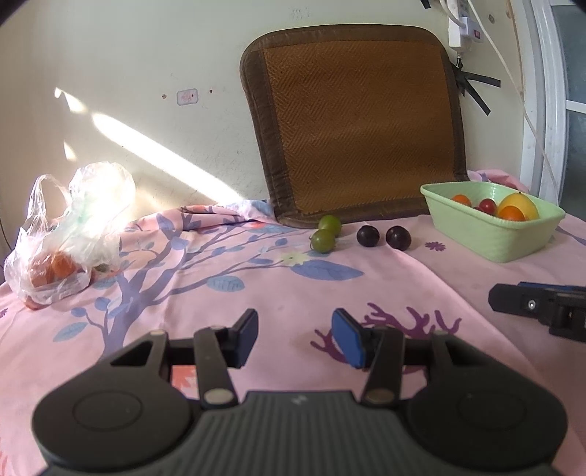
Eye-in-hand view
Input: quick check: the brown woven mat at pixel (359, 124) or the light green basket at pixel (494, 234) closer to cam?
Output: Looks like the light green basket.
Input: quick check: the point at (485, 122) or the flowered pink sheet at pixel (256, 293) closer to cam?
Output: Looks like the flowered pink sheet at pixel (256, 293).
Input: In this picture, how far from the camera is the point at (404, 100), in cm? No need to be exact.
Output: Depth: 39 centimetres.
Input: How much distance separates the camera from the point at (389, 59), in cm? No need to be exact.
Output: 36 centimetres.
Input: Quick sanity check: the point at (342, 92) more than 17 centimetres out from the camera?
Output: yes
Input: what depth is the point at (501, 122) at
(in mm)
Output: 453 millimetres from the camera.
